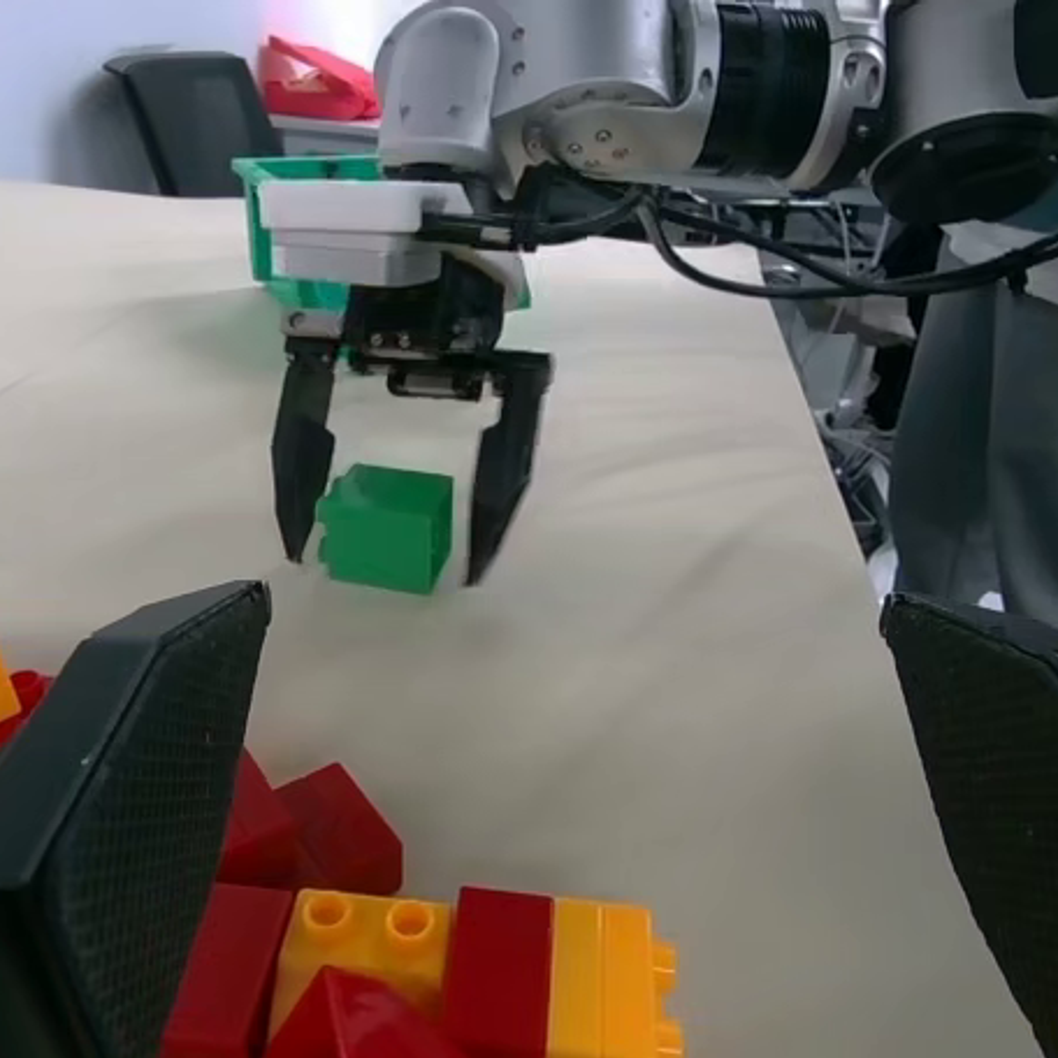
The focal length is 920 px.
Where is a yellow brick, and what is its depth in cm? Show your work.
Position in the image: (390, 940)
Edge pixels: (280, 961), (442, 976)
Apparent size = √((442 - 280)² + (976 - 961)²) = 163 px
Physical size ≈ 2.7 cm
Distance from the camera = focal length × physical size / apparent size = 920 × 2.7 / 163 = 15.2 cm
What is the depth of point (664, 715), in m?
0.26
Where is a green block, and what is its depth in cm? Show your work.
Position in the image: (386, 516)
Edge pixels: (317, 519), (451, 537)
Apparent size = √((451 - 317)² + (537 - 519)²) = 135 px
Physical size ≈ 4.3 cm
Distance from the camera = focal length × physical size / apparent size = 920 × 4.3 / 135 = 29.3 cm
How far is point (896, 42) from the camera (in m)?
0.29
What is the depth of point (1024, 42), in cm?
27.2
